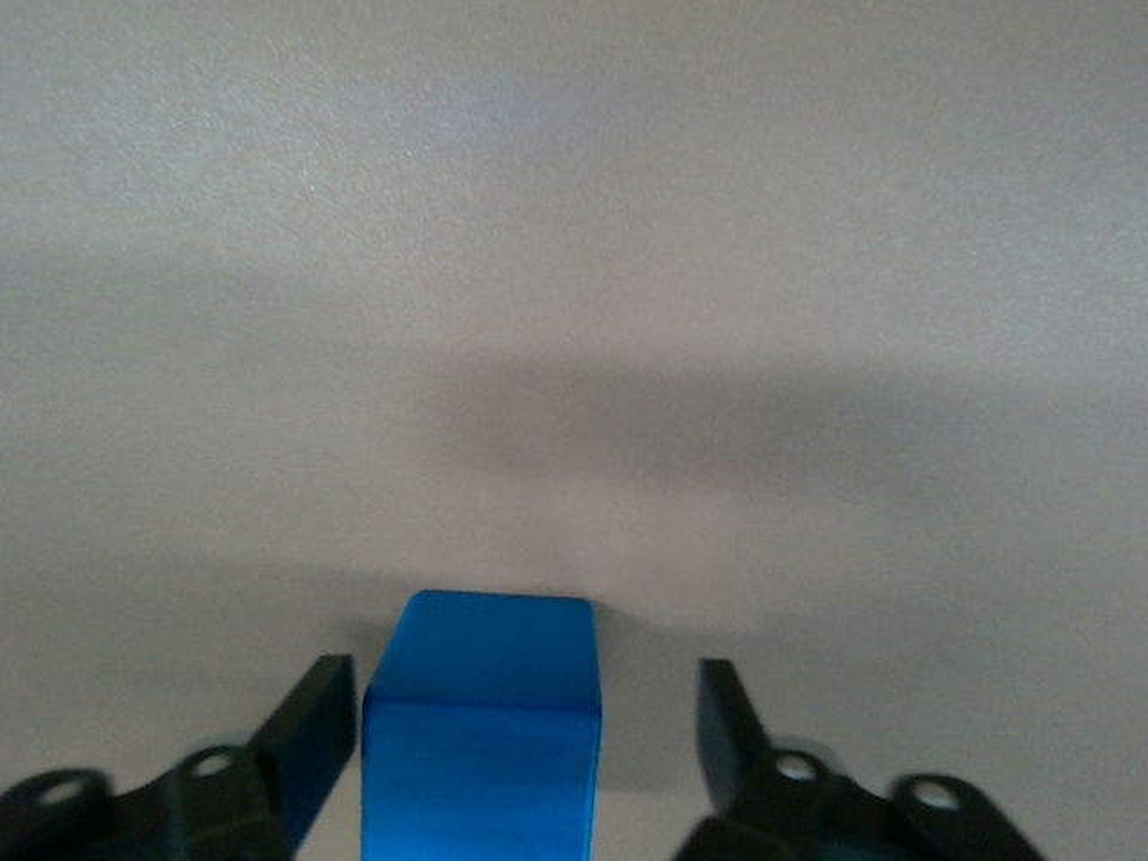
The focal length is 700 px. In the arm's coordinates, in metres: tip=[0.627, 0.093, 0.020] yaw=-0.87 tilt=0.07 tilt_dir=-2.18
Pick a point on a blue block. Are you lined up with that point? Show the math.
Blue block: pixel (479, 718)
Where the gripper would land: (532, 685)
Offset right in the picture ≈ -0.009 m
Offset up in the picture ≈ 0.009 m (measured parallel to the ground, though from here the point appears below the landing spot)
Picture right, in the arm's axes = (cos(yaw), sin(yaw)) = (cos(-0.87), sin(-0.87)) = (0.645, -0.764)
Picture up, in the arm's axes = (-sin(yaw), cos(yaw)) = (0.764, 0.645)
Move = offset right × picture right + offset up × picture up = -0.009 × (0.645, -0.764) + 0.009 × (0.764, 0.645) = (0.001, 0.013) m
New position = tip + move = (0.627, 0.093) + (0.001, 0.013) = (0.628, 0.106) m
Distance to move = √(0.001² + 0.013²) = 0.013 m
Lined up (within 0.02 m)? 0.013 < 0.02, so yes
